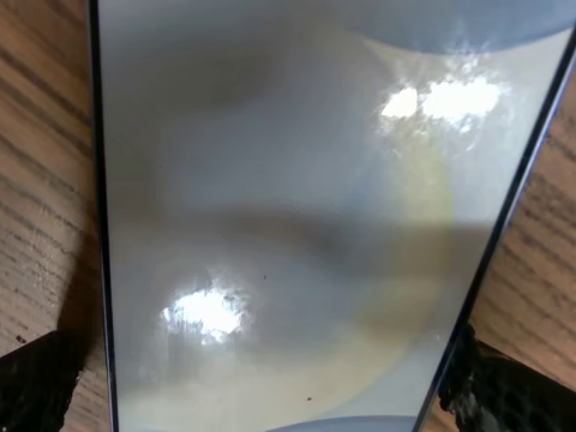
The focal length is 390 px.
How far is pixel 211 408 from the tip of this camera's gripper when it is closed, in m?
0.020

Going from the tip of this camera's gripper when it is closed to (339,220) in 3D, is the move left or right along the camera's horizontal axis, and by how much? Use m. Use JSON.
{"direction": "right", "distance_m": 0.017}

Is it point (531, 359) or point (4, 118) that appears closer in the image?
point (4, 118)

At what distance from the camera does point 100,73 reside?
0.068m

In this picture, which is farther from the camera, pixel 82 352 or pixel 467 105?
pixel 82 352

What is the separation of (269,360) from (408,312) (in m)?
0.034

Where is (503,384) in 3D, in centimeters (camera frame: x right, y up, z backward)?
(4.2, -3.3, -7.8)

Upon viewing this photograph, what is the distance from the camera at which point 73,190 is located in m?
0.078

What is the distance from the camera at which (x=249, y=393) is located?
9.6cm

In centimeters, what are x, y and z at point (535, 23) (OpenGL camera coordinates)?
(4.1, 3.2, -6.7)

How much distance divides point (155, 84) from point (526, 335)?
3.99 inches

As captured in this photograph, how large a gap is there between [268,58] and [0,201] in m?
0.063

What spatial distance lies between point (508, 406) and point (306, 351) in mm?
41

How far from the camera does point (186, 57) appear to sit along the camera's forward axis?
0.067 metres

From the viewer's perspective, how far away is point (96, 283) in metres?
0.086

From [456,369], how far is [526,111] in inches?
2.38

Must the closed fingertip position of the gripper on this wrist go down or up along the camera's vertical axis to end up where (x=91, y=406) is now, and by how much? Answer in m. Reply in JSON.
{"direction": "down", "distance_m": 0.018}

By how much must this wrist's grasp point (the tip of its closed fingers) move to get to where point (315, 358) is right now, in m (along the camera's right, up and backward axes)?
(0.013, 0.000, 0.003)

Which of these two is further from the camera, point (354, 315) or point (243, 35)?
point (354, 315)

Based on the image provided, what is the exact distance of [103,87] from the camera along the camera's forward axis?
69mm

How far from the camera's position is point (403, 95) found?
7.0 centimetres

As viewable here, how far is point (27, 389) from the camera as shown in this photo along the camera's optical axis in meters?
0.075

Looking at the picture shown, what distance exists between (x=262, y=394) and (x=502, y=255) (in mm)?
65

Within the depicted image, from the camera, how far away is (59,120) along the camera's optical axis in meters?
0.072

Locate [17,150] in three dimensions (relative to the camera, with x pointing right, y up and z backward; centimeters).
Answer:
(-5.4, 1.3, -7.4)
